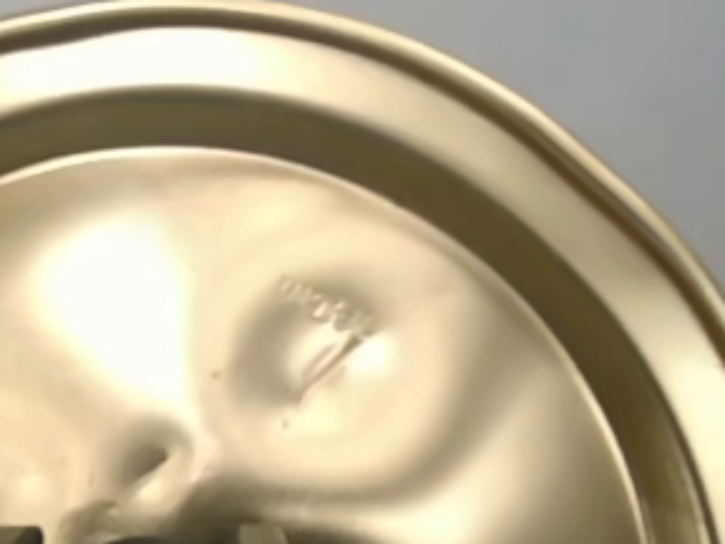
the lid at (174, 225) distance from viewpoint = 13.2 centimeters.
estimated depth of the spot at (703, 86) = 39.5 centimeters.
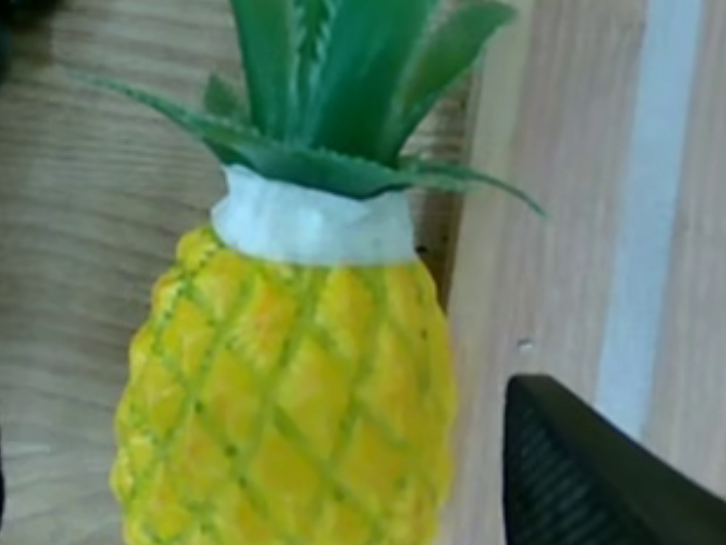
the pineapple at (287, 440) distance from viewpoint = 13.5 centimeters.
estimated depth of the spot at (541, 419) = 10.6 centimeters.
